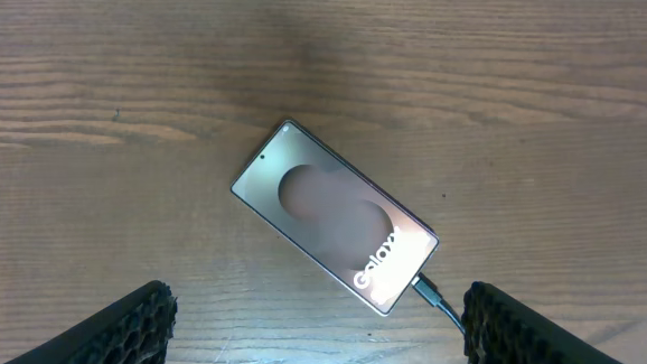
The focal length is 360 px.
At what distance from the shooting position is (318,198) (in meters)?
0.295

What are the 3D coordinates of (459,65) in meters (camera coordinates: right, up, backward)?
(0.126, 0.108, -0.334)

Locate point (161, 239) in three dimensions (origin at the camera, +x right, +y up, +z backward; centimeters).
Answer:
(-12.9, -4.5, -28.9)

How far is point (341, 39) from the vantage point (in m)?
0.328

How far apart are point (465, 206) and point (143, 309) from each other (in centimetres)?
28.0

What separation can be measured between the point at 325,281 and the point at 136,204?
0.539 ft

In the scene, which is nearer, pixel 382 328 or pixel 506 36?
pixel 382 328

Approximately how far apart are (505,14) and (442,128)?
13.7 centimetres

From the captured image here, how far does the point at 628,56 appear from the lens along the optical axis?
13.82 inches

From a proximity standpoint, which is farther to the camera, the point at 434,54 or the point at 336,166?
the point at 434,54

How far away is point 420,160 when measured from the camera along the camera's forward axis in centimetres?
31.6

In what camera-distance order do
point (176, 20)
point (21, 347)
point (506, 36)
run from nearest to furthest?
1. point (21, 347)
2. point (176, 20)
3. point (506, 36)

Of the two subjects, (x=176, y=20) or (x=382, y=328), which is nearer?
(x=382, y=328)

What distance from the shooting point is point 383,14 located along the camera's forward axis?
336 mm

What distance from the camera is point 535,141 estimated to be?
0.328 m

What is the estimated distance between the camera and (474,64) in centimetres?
33.5

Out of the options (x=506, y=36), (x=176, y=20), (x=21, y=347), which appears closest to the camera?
(x=21, y=347)

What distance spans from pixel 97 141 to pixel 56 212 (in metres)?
0.064

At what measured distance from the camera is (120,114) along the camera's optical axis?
30.1cm

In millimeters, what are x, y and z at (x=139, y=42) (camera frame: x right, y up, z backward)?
(-161, 122, -312)

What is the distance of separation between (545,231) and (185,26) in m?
0.364

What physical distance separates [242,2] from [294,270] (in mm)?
241

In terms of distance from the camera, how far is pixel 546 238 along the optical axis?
1.033 feet
